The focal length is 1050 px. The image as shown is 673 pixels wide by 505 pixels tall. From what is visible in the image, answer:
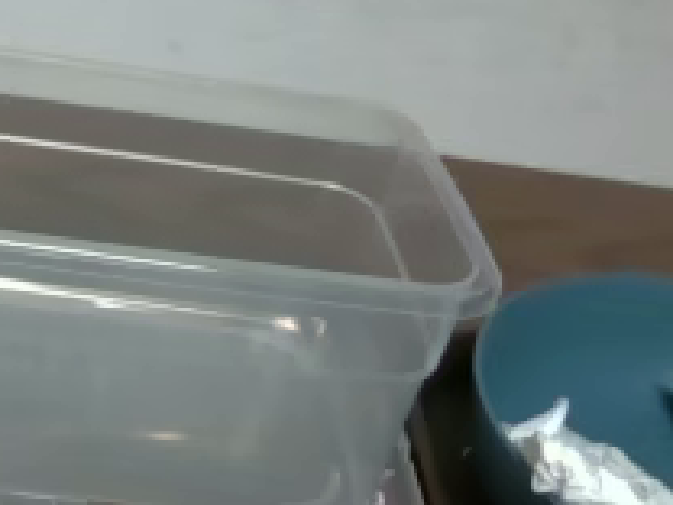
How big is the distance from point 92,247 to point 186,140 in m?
0.131

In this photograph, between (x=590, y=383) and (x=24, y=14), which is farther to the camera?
(x=24, y=14)

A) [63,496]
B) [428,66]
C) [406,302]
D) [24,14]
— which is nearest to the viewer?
[406,302]

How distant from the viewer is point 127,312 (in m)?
0.279

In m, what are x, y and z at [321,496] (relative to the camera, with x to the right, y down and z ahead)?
(-0.006, 0.078, 0.340)

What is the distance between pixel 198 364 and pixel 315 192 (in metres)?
0.130

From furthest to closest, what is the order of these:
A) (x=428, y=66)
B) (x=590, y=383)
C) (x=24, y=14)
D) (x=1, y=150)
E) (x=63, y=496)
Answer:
(x=428, y=66) → (x=24, y=14) → (x=590, y=383) → (x=1, y=150) → (x=63, y=496)

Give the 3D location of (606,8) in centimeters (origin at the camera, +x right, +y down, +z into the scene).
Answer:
(14.4, -13.5, 62.5)

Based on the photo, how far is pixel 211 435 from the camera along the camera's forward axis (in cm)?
31.5

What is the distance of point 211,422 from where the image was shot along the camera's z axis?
31.1cm

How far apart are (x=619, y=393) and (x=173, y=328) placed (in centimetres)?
22.1

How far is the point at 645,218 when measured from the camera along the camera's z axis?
2.089ft

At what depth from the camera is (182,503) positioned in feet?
1.080

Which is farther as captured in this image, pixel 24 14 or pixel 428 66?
pixel 428 66

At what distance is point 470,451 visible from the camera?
39.3 cm

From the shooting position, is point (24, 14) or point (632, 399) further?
point (24, 14)

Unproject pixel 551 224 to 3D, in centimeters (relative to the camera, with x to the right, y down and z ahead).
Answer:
(11.1, -1.4, 60.1)

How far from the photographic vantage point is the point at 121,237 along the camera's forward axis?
0.408 m

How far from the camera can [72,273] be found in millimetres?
267

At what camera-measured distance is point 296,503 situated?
0.339m

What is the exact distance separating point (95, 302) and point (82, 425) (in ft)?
0.165

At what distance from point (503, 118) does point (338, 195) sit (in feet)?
0.872

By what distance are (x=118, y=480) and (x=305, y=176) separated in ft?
0.469
